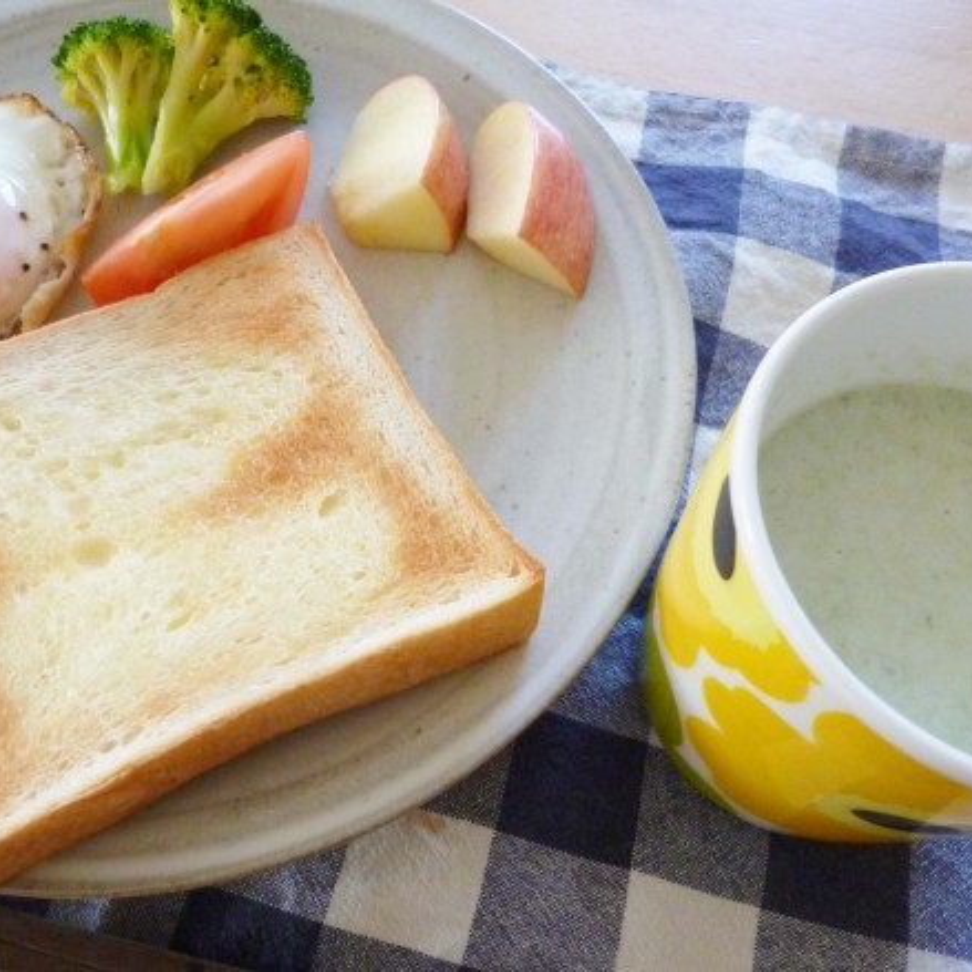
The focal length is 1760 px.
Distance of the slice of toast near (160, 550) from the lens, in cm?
34.7 centimetres.
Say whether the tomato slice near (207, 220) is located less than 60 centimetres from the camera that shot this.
Yes.
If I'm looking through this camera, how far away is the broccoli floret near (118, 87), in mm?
396 millimetres.
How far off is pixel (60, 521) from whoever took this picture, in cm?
35.3 centimetres.
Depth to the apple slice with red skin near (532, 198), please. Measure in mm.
370 millimetres.
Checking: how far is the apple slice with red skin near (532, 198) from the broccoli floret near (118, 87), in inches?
3.9 inches.
